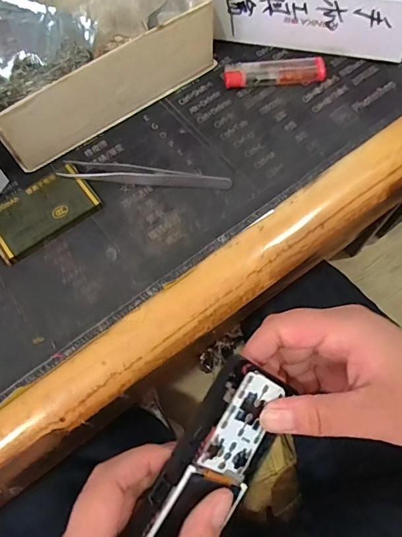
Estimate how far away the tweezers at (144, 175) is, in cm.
32.0
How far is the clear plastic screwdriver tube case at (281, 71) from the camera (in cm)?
35.6
